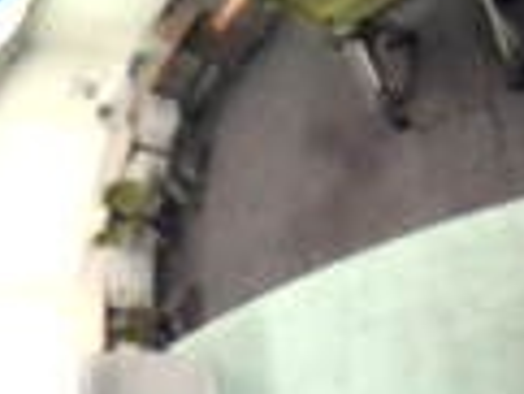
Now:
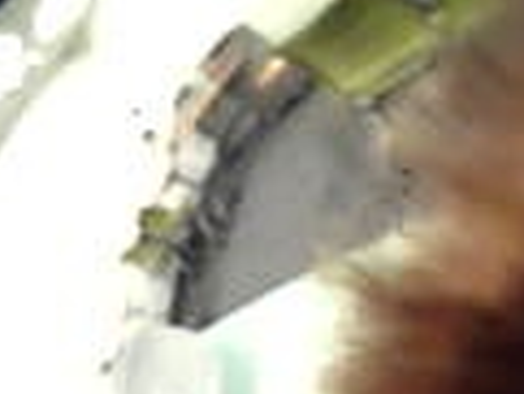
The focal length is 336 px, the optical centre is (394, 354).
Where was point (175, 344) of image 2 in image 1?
[154, 376]
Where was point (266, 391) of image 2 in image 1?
out of view
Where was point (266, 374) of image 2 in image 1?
out of view
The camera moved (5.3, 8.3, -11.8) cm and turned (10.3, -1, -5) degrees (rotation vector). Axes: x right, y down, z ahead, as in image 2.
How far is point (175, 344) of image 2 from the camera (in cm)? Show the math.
Match in image 1: (154, 376)
Lens distortion: too large to triangulate
Estimated depth ≈ 44.9 cm
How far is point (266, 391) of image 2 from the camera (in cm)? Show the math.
Match in image 1: out of view, so can't triangulate
Estimated depth ≈ 42.3 cm
